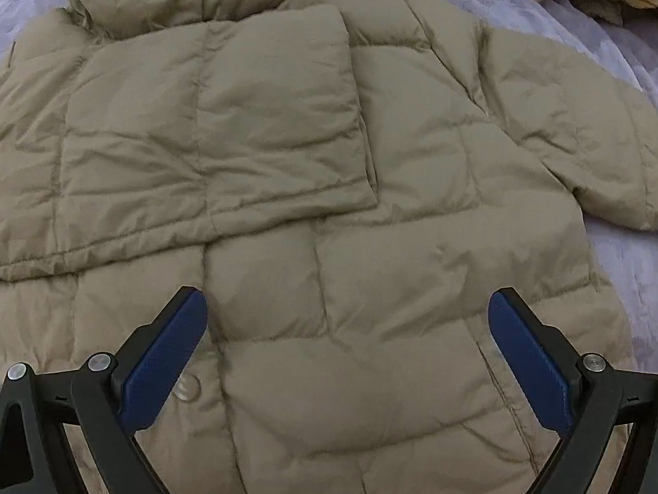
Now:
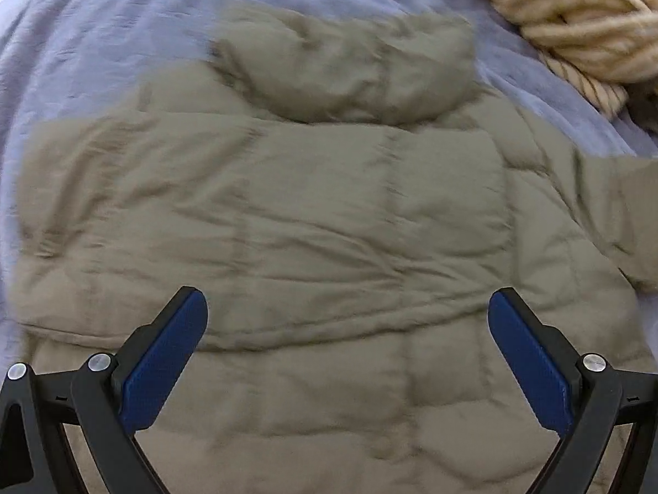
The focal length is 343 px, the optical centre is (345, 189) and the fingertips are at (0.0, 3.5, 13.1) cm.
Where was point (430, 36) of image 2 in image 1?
out of view
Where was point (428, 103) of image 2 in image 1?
out of view
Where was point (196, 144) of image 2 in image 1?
[33, 82]
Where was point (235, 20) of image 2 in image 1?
out of view
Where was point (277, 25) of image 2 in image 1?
out of view
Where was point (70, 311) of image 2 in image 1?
out of view
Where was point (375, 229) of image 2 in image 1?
[169, 127]
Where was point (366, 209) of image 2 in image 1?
[165, 108]
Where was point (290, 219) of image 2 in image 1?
[93, 133]
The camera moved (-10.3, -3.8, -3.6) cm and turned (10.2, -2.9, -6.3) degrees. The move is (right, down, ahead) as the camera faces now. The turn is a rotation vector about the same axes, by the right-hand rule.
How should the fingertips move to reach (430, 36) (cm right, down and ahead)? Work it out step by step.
Same point in image 1: out of view, so can't triangulate
Depth ~ 27.7 cm
Right of the camera ~ 7.6 cm
Down from the camera ~ -13.7 cm
From the fingertips = (right, down, depth) - fingertips = (7.6, -13.7, 27.7) - (0.0, 3.5, 13.1) = (7.6, -17.2, 14.6) cm
Would the fingertips close on that exact spot? no
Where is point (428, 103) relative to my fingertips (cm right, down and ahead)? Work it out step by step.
Same point in image 1: out of view, so can't triangulate
Depth ~ 27.0 cm
Right of the camera ~ 6.8 cm
Down from the camera ~ -7.1 cm
From the fingertips = (right, down, depth) - fingertips = (6.8, -7.1, 27.0) - (0.0, 3.5, 13.1) = (6.8, -10.6, 13.9) cm
Would the fingertips close on that exact spot? no
